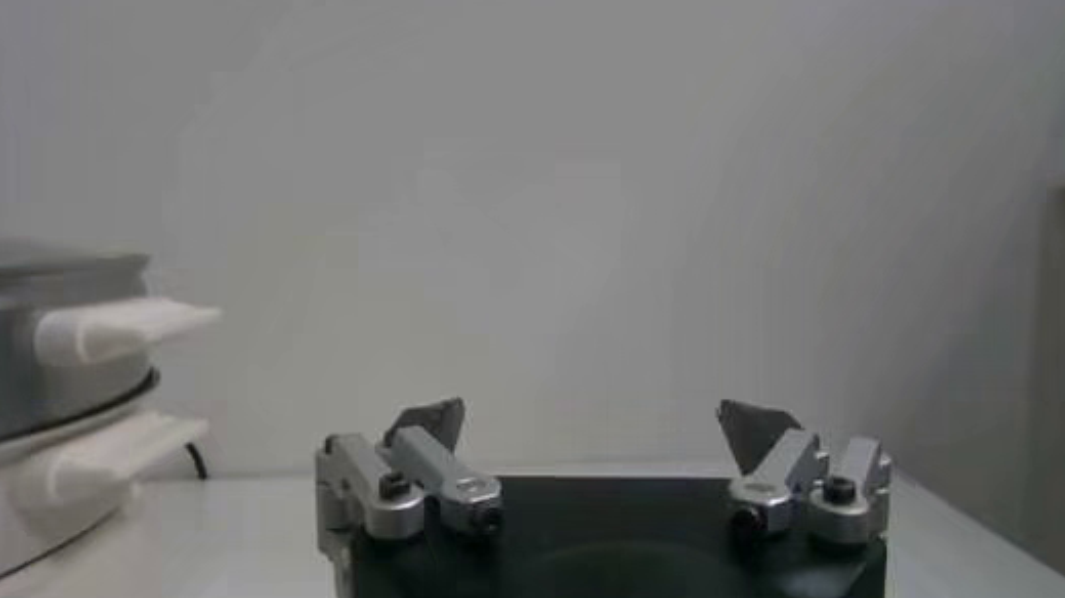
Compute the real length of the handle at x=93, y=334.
approx. 0.089 m

